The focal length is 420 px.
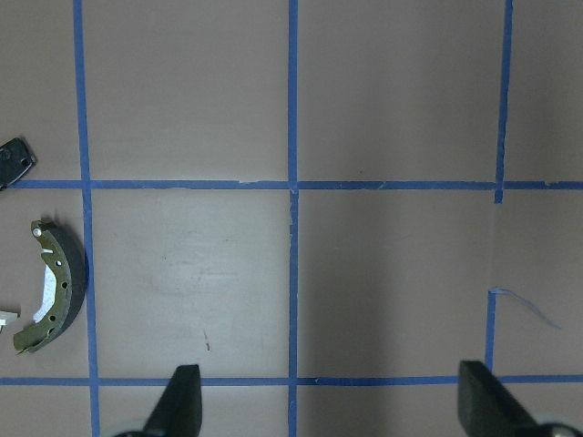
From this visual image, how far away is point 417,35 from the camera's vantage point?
1.556 feet

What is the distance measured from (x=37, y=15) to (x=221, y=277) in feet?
1.16

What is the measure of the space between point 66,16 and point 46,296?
1.030ft

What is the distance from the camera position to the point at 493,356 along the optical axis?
514mm

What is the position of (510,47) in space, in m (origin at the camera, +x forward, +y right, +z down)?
(0.478, 0.246, -0.196)

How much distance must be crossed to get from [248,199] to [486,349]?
34.0cm

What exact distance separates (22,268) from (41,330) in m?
0.08

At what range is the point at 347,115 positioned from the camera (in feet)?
1.58

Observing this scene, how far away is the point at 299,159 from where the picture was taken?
1.592 feet

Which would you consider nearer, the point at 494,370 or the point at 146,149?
the point at 146,149

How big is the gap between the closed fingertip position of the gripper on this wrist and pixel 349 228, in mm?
341

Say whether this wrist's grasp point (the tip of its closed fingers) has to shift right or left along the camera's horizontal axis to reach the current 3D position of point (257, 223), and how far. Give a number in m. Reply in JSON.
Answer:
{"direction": "left", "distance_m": 0.055}

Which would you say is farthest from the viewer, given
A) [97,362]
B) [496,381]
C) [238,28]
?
[97,362]

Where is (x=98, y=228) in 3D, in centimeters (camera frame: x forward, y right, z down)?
(48.8, -22.5, 0.9)

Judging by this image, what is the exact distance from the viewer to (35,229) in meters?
0.47

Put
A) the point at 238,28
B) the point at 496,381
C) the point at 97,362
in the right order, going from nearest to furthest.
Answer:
the point at 496,381, the point at 238,28, the point at 97,362

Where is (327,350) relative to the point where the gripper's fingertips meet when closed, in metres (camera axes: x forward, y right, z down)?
(0.348, 0.028, 0.099)

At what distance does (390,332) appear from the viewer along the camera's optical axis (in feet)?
1.67

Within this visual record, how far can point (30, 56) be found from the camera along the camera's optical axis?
46.8 cm

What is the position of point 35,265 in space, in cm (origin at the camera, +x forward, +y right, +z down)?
(49.1, -30.1, 5.3)

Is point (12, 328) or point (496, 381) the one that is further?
point (12, 328)

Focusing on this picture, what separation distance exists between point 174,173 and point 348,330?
27.5 centimetres

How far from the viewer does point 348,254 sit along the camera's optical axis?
49.7 centimetres

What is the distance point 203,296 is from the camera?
499mm

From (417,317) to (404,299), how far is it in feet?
0.09

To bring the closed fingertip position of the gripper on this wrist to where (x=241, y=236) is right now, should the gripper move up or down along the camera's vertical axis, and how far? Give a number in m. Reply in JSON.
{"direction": "up", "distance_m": 0.039}
